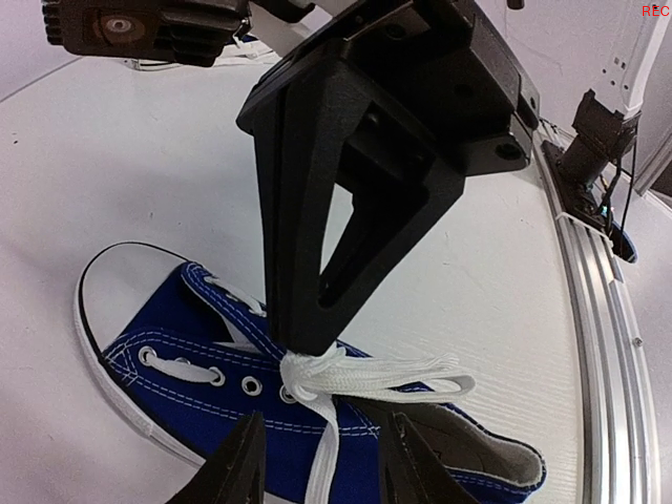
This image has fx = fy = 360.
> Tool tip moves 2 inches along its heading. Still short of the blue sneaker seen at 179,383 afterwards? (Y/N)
N.
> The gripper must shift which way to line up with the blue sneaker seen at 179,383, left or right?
Pretty sure it's left.
